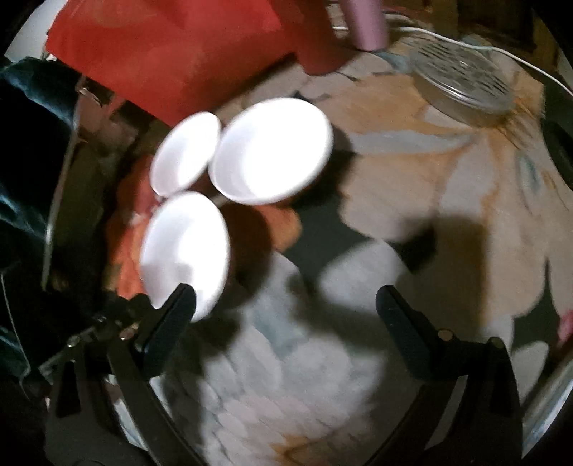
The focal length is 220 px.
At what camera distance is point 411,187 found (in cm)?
16.2

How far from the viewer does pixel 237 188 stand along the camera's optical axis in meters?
0.187

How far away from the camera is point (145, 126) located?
1.335 feet

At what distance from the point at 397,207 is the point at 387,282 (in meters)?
0.061

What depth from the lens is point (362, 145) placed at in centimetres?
19.0

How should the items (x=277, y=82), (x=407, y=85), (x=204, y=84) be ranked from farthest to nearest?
1. (x=277, y=82)
2. (x=204, y=84)
3. (x=407, y=85)

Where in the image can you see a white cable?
(498, 50)

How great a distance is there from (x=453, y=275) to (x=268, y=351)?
0.165 m

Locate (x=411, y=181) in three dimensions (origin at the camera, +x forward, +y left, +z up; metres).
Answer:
(0.163, -0.111, 0.040)

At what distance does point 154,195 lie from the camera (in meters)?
0.298

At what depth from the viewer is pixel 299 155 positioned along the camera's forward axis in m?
0.190

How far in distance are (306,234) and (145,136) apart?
0.432 metres

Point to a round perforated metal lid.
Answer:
(462,82)

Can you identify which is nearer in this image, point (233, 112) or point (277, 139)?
point (277, 139)

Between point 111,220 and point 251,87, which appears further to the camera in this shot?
point 111,220

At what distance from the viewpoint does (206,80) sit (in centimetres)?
24.1

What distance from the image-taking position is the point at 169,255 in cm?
20.8

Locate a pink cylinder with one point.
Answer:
(365, 25)

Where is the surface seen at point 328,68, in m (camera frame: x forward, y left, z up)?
(0.230, -0.060, 0.209)

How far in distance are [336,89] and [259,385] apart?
0.329 metres
